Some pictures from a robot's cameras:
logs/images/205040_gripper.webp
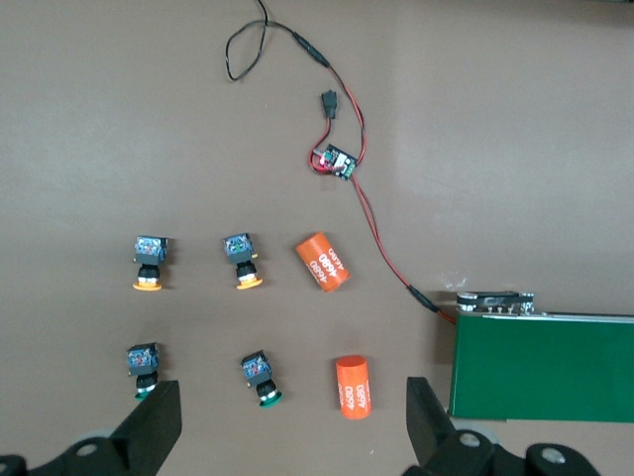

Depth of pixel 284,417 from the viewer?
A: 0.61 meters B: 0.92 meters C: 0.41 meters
A: 0.61 meters
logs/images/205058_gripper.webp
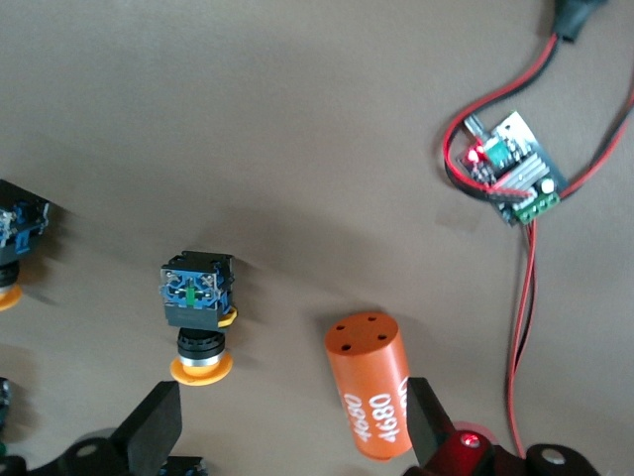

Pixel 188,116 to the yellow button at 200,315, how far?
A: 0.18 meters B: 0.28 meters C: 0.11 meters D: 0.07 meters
C: 0.11 meters
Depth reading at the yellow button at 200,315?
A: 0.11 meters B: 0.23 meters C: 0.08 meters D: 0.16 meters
B: 0.23 meters
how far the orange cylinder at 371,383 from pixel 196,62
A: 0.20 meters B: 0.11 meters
A: 0.20 meters
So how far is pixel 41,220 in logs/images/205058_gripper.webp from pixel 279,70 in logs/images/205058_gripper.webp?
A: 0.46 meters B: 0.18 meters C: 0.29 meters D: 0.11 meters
B: 0.18 meters
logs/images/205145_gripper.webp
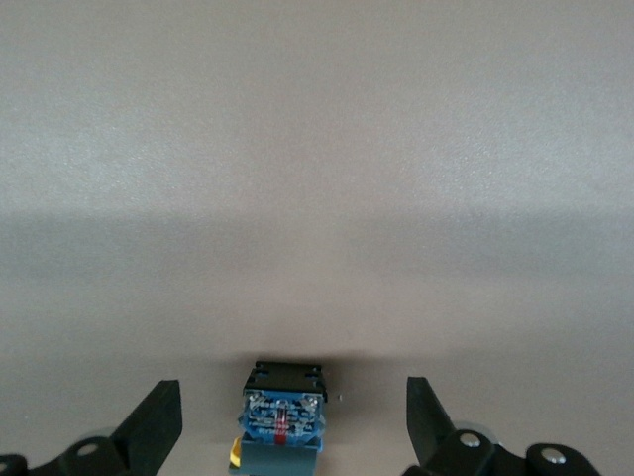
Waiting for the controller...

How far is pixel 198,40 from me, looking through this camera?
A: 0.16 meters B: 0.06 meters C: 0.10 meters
A: 0.16 meters
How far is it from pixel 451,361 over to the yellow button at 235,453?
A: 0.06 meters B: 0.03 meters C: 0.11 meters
C: 0.11 meters
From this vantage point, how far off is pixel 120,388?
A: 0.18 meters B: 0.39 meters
A: 0.18 meters
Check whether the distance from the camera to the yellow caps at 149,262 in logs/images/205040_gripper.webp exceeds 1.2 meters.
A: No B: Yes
A: No
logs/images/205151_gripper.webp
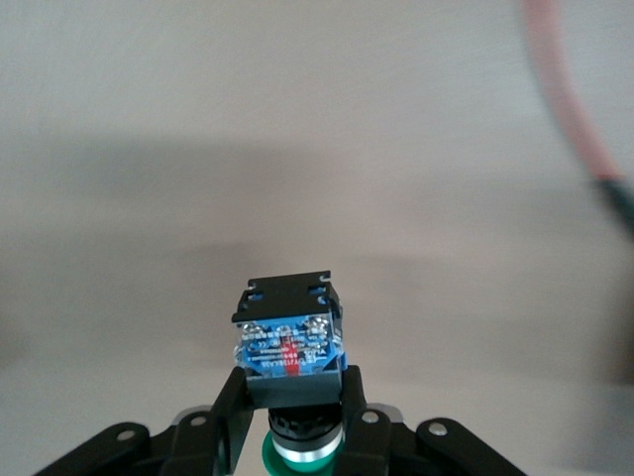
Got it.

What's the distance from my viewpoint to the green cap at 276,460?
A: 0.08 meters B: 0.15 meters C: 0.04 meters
B: 0.15 meters
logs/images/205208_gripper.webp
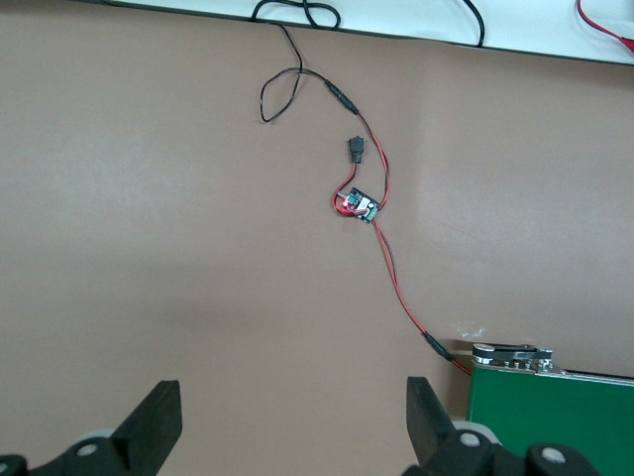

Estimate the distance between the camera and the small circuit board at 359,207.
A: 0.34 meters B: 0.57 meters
B: 0.57 meters
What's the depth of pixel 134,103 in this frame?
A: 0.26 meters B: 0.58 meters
B: 0.58 meters
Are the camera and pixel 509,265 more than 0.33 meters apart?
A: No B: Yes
B: Yes
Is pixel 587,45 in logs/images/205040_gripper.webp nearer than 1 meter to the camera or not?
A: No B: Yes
B: Yes
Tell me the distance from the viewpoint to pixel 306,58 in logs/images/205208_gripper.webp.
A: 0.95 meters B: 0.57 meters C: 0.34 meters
B: 0.57 meters
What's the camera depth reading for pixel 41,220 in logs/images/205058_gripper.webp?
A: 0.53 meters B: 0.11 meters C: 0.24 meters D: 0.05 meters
C: 0.24 meters
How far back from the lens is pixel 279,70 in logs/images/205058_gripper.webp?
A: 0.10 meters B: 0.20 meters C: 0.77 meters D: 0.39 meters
B: 0.20 meters
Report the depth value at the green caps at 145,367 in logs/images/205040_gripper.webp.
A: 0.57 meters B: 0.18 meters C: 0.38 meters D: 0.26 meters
A: 0.57 meters
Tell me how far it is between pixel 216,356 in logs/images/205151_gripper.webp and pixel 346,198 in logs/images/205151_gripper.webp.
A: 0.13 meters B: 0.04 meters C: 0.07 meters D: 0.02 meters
A: 0.13 meters
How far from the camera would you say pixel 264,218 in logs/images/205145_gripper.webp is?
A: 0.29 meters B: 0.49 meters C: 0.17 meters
C: 0.17 meters
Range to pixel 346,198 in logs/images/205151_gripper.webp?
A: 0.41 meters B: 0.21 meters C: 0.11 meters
B: 0.21 meters
